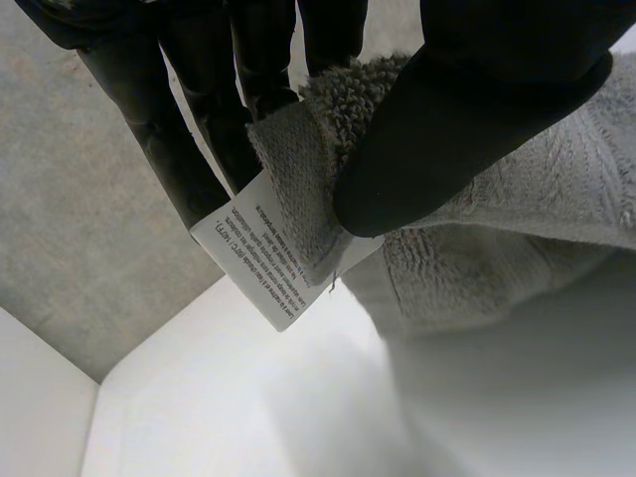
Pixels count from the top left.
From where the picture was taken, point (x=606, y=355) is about 235 mm away.
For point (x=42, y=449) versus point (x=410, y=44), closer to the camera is point (x=42, y=449).
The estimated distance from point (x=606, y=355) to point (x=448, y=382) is 99 mm.
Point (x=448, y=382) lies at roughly 281 mm from the camera.
